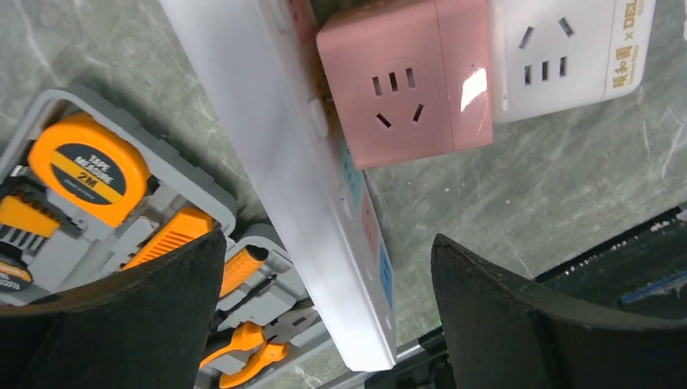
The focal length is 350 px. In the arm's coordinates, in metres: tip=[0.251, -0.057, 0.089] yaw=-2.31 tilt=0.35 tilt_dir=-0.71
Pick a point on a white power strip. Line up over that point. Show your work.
White power strip: at (246, 38)
Where the gripper would land: (328, 237)
Gap right in the image ≈ -0.024 m
Gap up in the image ≈ 0.078 m
Image right, in the arm's axes = (cos(yaw), sin(yaw)) = (cos(-2.31), sin(-2.31)) = (-0.674, -0.739)
Image up, in the arm's axes = (-sin(yaw), cos(yaw)) = (0.739, -0.674)
Move = gap right × image right + gap up × image up = -0.024 × (-0.674, -0.739) + 0.078 × (0.739, -0.674) = (0.074, -0.035) m
Target = tip + move = (0.251, -0.057) + (0.074, -0.035) = (0.325, -0.092) m
Length of the move = √(0.074² + (-0.035)²) = 0.082 m
Lined up already (within 0.02 m)? 0.082 ≥ 0.02, so no
